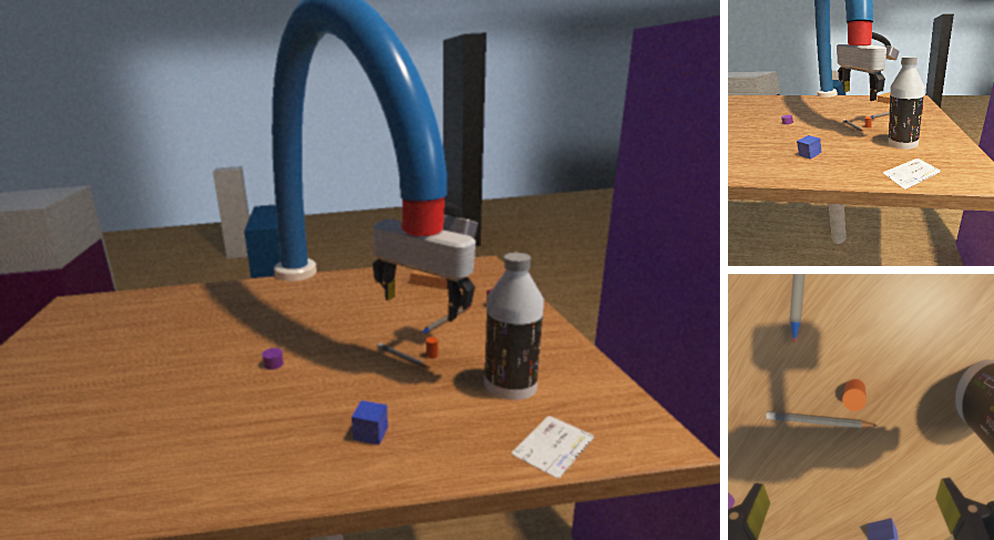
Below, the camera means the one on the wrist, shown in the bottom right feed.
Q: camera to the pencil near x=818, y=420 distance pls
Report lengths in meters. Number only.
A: 0.183
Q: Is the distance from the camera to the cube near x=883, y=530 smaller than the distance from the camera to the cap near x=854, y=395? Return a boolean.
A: false
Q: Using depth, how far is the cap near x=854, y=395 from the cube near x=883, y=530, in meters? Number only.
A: 0.177
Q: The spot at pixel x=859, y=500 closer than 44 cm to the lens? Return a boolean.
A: true
